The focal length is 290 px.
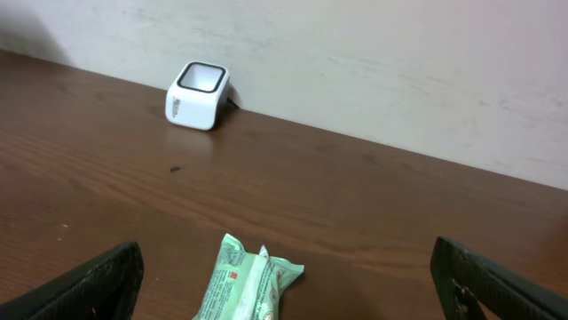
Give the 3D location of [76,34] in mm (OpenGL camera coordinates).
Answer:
(-441, 268, -614)

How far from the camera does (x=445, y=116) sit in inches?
21.81

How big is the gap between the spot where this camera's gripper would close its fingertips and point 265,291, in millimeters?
155

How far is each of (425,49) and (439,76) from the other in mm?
57

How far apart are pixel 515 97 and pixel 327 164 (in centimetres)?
36.7

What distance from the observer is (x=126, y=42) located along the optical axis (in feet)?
1.976

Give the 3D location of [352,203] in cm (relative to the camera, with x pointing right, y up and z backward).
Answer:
(10.3, -6.4, -41.4)

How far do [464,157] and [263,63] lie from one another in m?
0.452

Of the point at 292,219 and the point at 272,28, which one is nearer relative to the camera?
the point at 292,219

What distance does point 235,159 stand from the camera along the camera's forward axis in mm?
452

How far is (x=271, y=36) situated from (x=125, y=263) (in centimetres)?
52.8

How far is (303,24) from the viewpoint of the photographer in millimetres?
524

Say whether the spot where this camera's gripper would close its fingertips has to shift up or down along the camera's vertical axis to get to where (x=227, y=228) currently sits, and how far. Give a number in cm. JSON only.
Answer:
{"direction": "down", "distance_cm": 4.4}

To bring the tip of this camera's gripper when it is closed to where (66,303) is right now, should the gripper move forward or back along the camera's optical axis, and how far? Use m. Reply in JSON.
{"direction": "back", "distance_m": 0.031}

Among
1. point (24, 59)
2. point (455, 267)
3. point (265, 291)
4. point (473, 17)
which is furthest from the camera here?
point (24, 59)

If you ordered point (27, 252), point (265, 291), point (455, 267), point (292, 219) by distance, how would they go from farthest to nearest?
point (292, 219) > point (27, 252) > point (265, 291) > point (455, 267)

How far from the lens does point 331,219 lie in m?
0.375

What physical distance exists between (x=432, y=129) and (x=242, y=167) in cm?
39.0

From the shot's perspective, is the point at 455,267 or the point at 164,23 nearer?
the point at 455,267

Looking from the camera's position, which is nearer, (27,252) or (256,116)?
(27,252)

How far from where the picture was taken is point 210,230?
32.0 cm

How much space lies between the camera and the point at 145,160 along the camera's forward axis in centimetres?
40.6

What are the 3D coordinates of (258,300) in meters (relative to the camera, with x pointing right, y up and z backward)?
(-0.018, -0.110, -0.224)

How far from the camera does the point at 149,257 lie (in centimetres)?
27.6

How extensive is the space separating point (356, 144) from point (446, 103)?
0.601 ft

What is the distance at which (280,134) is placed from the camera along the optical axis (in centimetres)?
55.6

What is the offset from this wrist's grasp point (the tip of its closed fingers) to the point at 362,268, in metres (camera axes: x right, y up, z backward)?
(0.089, -0.086, -0.219)
